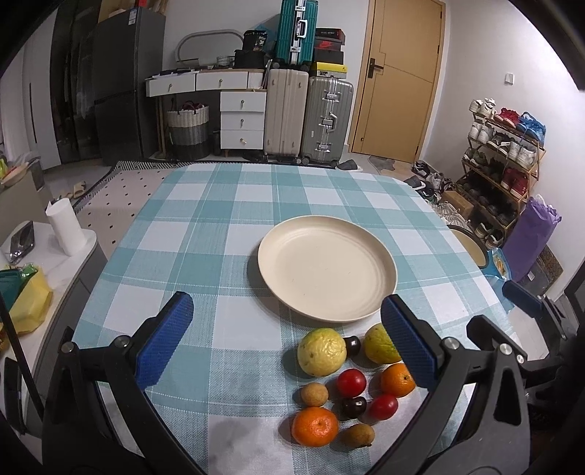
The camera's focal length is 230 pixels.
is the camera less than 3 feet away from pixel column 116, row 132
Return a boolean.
False
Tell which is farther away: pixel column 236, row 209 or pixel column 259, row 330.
Pixel column 236, row 209
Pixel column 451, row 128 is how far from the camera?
About 5.6 feet
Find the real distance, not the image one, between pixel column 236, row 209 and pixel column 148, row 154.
About 5.8 feet
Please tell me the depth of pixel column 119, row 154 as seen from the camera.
About 5.0 feet
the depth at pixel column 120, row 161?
About 5.1 feet
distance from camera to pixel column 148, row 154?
About 5.4 feet
